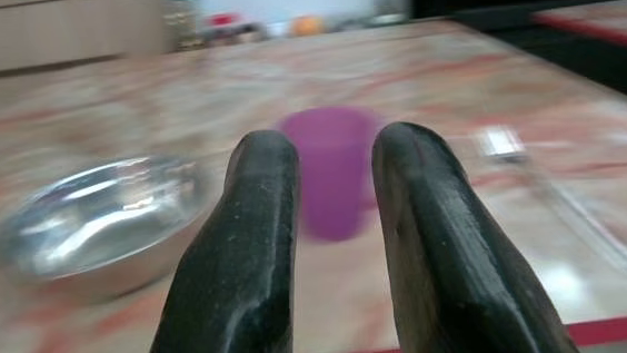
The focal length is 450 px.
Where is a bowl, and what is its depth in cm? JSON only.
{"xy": [103, 219], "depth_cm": 33.3}
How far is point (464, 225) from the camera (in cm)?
6.5
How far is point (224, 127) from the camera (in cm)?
54.2
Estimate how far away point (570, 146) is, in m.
0.41
